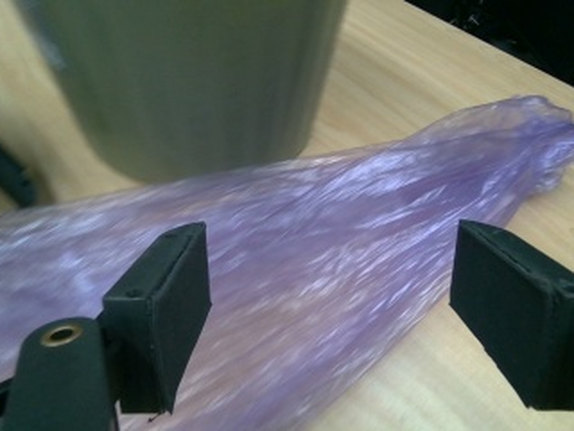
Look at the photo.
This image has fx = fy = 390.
[INFO] closer: the bag at (x=454, y=162) or the spot at (x=269, y=266): spot at (x=269, y=266)
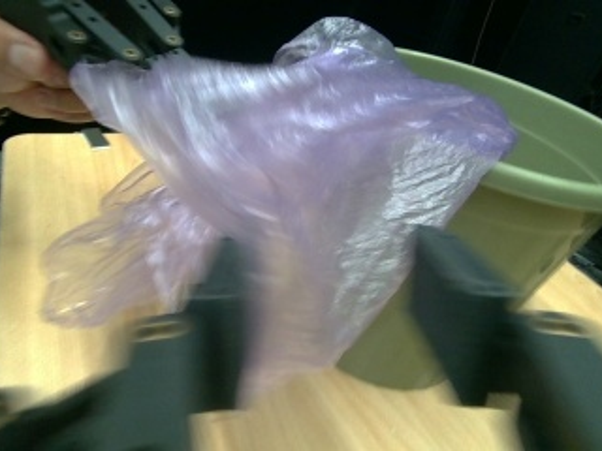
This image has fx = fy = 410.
[INFO] closer: the green bucket at (x=559, y=149) or the spot at (x=572, y=230): spot at (x=572, y=230)
